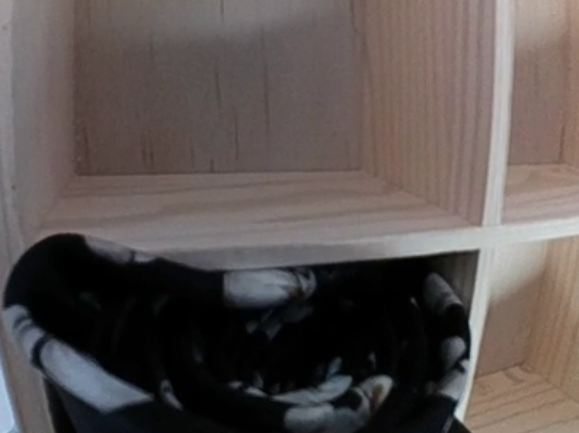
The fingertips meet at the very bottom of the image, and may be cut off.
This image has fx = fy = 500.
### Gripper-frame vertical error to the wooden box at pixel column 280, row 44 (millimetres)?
64 millimetres up

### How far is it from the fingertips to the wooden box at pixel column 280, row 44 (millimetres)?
Around 84 millimetres

